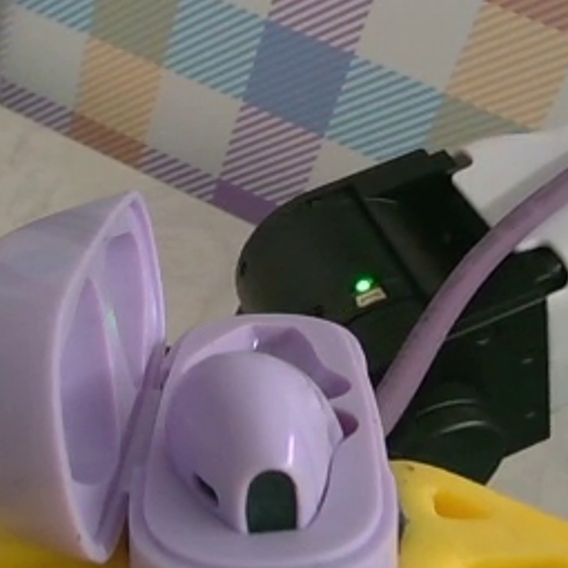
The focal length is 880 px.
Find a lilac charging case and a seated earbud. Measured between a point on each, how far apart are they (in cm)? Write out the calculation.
Lilac charging case: at (45, 366), depth: about 6.6 cm
Seated earbud: at (255, 428), depth: about 6.5 cm
Difference across the image: about 1.7 cm
Depth difference = 6.6 - 6.5 = 0.1 cm
Total distance = sqrt(difference across the image^2 + depth difference^2) = sqrt(1.7^2 + 0.1^2) = 1.7 cm
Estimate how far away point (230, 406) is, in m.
0.067
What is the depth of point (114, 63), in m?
0.892
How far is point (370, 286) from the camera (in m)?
0.213
